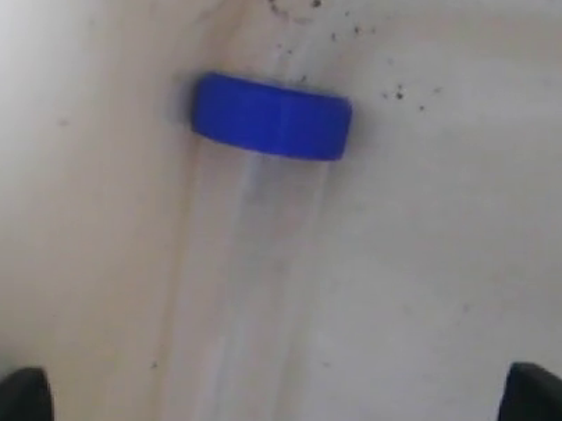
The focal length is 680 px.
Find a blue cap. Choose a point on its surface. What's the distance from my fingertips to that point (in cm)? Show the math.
Where the fingertips would meet: pixel (275, 414), depth ≈ 12.0 cm
Blue cap: pixel (270, 117), depth ≈ 13.1 cm
Ahead = object depth - fingertip depth = 13.1 - 12.0 = 1.1 cm
Right of the fingertips ≈ -0.1 cm
Down from the fingertips ≈ -5.4 cm
Total distance = √(ahead² + right² + down²) = √(1.1² + (-0.1)² + (-5.4)²) = 5.5 cm
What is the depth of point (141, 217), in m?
0.140
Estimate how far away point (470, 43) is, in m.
0.143
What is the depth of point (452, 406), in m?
0.152
